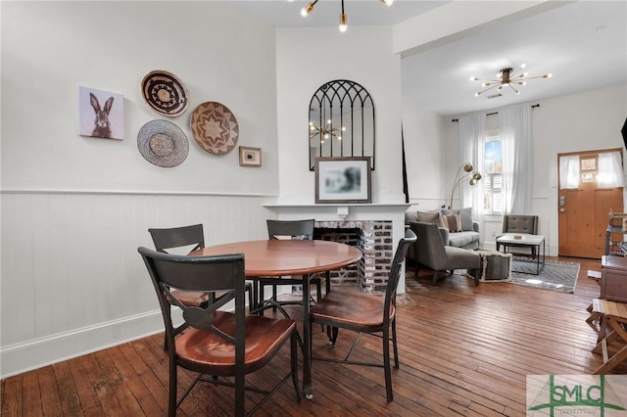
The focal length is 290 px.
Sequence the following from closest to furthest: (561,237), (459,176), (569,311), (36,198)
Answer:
(36,198) → (569,311) → (561,237) → (459,176)

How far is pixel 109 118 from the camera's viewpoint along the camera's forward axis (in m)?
2.09

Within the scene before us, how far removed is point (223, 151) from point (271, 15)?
1535 mm

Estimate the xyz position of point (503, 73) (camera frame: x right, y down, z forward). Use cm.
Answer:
(287, -204, 434)

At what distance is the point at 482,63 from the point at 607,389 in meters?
4.14

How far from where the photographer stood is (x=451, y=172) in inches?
267

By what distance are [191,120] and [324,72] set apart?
156 cm

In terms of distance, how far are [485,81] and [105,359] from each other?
19.8ft

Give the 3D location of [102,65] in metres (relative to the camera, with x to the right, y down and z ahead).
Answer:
(-1.53, -1.04, 2.08)

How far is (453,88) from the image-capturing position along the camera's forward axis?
202 inches

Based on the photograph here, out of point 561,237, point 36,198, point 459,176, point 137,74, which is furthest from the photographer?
point 459,176

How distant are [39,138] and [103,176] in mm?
403

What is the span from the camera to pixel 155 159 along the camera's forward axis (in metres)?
2.34

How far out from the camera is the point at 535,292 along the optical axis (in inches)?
129

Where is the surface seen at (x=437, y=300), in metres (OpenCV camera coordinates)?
(1.32, 0.98, 3.06)

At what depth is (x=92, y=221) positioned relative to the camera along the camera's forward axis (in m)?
2.05

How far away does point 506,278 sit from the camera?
3.78 m

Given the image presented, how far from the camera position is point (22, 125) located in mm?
1795

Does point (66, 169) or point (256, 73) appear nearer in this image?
point (66, 169)

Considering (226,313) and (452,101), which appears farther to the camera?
(452,101)

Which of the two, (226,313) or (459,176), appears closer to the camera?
(226,313)

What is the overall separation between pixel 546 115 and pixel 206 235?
6.65 metres

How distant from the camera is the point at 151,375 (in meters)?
1.75
